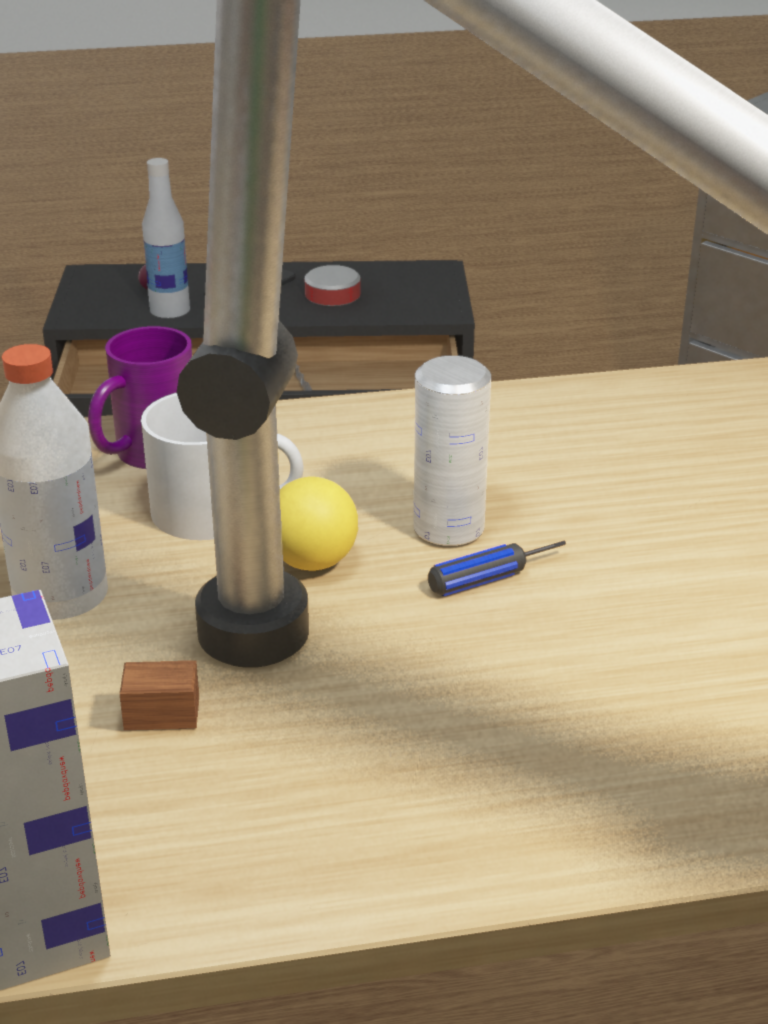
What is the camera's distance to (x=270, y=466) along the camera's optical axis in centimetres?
91.8

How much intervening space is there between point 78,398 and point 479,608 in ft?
3.819

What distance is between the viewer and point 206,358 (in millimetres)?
860

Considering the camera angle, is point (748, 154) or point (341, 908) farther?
point (341, 908)

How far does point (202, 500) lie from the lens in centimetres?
108.4

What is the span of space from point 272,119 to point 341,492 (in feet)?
1.064

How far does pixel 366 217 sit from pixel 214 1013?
250.4 cm

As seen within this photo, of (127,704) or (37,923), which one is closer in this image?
(37,923)

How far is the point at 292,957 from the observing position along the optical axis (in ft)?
2.551

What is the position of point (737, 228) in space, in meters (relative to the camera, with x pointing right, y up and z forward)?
(0.490, 0.393, 2.067)

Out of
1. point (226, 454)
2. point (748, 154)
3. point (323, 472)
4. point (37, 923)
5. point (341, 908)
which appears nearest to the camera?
point (748, 154)

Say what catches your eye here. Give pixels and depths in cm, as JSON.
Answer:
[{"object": "screwdriver", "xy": [480, 567], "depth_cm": 104.2}, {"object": "ball", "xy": [316, 523], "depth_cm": 102.8}]

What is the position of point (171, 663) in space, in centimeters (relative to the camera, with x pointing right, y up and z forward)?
(-13.3, -9.4, 93.0)

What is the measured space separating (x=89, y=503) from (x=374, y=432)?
1.028 feet

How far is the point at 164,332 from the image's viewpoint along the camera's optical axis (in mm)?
1191

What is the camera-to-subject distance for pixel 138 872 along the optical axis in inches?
32.52

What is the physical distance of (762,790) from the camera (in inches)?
34.69

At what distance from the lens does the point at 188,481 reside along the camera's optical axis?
107.6 centimetres
